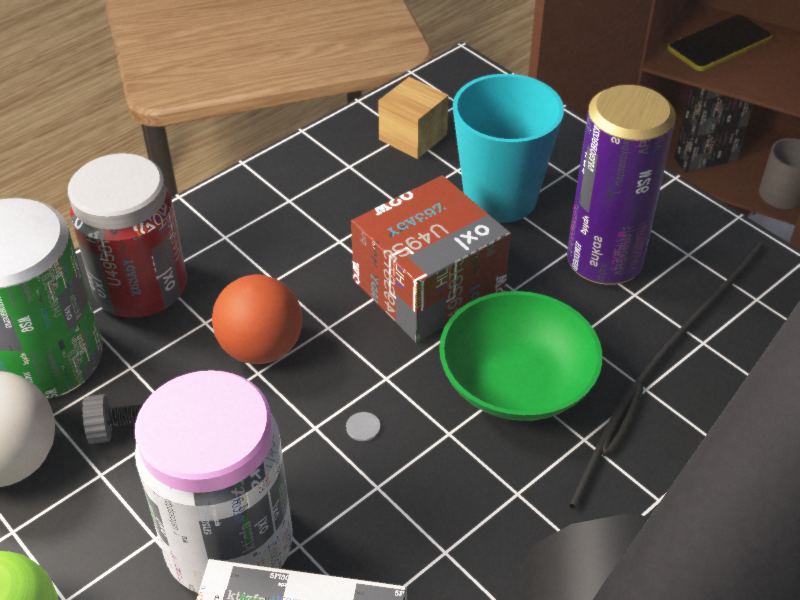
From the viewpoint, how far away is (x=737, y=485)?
0.341 meters

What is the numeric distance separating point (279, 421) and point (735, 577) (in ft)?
1.274

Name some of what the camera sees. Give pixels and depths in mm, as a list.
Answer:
- bowl [520, 355]: 728 mm
- block [413, 117]: 841 mm

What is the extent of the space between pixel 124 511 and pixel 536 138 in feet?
1.160

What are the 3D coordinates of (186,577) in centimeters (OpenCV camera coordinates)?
(-11.4, 14.8, 60.3)

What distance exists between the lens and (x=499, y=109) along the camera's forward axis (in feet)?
2.676

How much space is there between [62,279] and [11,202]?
2.36 inches

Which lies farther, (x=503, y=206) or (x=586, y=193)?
(x=503, y=206)

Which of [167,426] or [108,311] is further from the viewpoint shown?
[108,311]

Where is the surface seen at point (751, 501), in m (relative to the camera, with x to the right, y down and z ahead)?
(0.104, 0.060, 0.335)

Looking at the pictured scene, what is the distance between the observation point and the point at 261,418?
1.819 ft

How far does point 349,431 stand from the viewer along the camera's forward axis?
689 mm

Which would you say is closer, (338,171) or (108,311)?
(108,311)

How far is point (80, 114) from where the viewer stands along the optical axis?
2.268 metres

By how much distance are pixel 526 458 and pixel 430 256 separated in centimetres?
14.0

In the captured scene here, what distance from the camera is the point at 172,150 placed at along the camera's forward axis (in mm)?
2191

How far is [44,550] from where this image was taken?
0.636 meters

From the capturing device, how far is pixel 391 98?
33.74 inches
